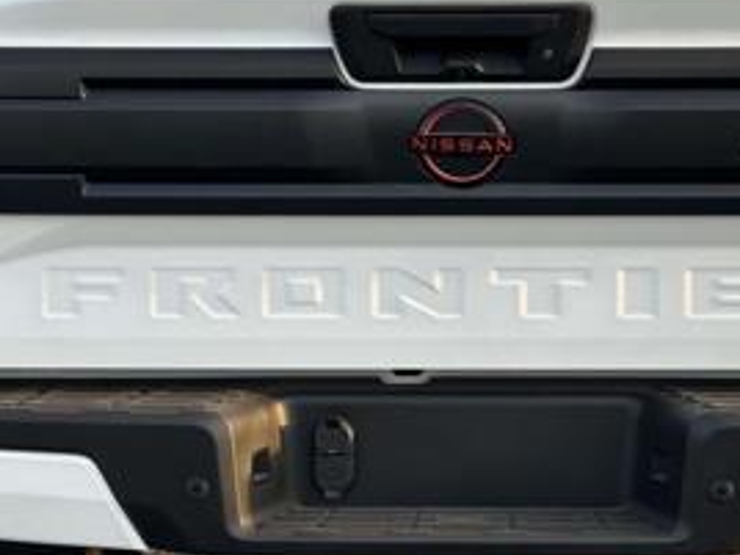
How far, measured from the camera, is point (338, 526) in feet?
12.3

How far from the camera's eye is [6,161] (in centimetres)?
374

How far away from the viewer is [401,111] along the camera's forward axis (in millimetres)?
3705

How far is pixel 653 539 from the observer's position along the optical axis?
3699 mm

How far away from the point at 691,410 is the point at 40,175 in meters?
1.26

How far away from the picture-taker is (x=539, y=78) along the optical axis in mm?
3704

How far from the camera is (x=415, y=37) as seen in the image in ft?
12.2

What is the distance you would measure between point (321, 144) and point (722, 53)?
2.43 ft

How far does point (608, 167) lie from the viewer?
12.1 feet

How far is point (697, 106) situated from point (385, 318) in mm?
694

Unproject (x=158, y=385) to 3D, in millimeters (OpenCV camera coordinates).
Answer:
(-397, 201, 3888)

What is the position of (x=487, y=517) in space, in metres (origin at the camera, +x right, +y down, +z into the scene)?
(0.22, 0.44, 3.77)

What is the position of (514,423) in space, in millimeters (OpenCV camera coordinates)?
(266, 267, 3764)

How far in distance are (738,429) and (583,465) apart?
1.00ft

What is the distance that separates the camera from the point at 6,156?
147 inches

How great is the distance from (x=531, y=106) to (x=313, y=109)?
15.6 inches

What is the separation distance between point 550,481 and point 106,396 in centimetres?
84

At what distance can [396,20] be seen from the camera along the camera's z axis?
371 centimetres
